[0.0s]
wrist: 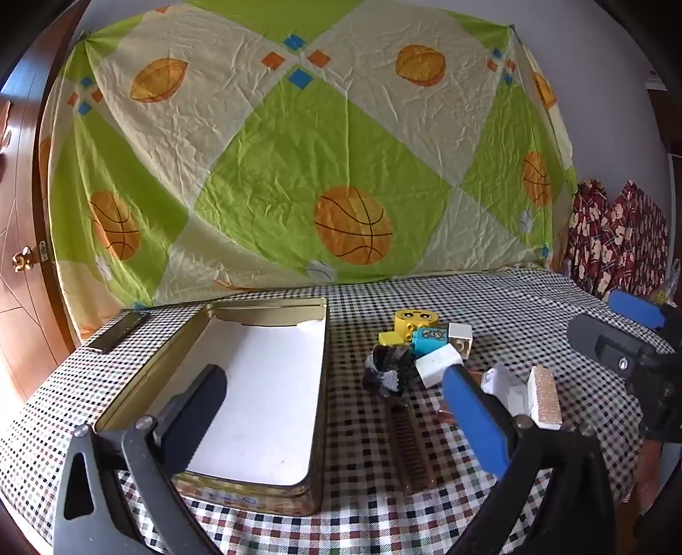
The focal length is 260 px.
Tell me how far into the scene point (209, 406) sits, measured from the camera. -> 8.8 cm
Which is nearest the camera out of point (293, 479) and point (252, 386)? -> point (293, 479)
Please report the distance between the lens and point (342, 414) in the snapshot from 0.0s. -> 22.9 cm
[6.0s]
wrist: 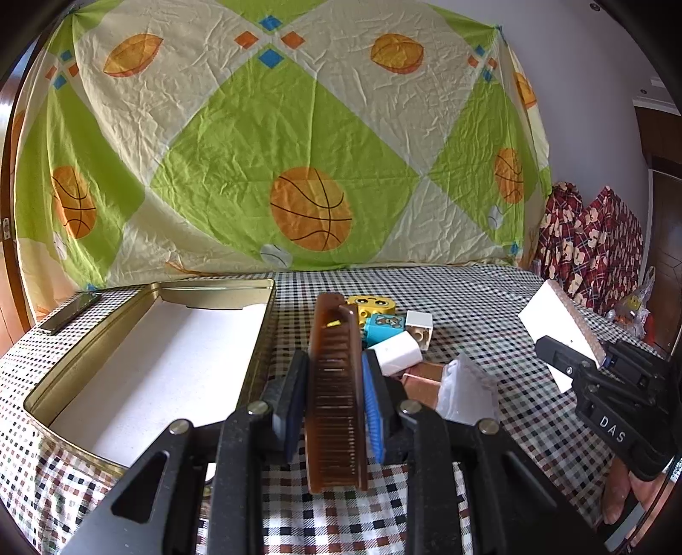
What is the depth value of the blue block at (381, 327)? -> 27.2 cm
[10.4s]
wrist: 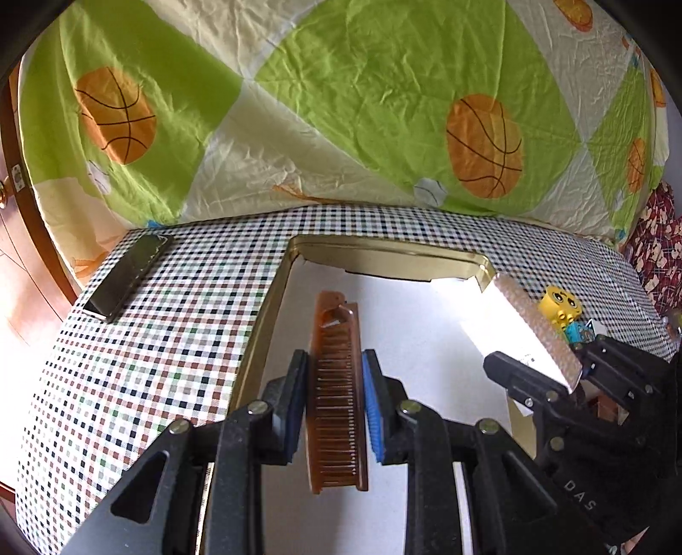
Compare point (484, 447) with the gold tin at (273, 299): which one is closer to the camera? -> point (484, 447)
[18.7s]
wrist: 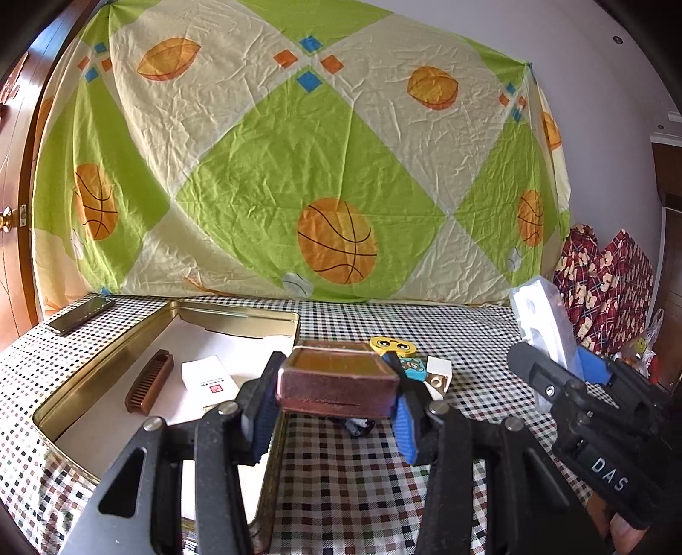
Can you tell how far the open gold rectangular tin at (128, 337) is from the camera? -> 22.6 cm
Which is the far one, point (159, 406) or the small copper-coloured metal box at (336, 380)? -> point (159, 406)
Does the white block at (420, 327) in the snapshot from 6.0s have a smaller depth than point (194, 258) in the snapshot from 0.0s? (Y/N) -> Y
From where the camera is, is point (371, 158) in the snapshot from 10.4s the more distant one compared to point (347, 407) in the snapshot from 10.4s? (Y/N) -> Y
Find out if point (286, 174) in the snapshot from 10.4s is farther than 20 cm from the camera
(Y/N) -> Y
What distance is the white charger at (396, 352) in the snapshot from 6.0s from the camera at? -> 22.6 cm
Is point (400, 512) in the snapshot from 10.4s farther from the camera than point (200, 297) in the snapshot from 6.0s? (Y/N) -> N
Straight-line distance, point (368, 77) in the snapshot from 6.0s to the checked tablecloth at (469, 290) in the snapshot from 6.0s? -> 47.3 cm
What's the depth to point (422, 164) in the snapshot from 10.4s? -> 30.7 cm
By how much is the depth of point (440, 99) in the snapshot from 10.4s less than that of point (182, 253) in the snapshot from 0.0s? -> 23.2 cm
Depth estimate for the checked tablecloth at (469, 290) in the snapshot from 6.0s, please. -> 46.0 cm
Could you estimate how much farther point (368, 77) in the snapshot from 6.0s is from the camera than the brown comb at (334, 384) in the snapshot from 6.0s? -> 27.6 cm
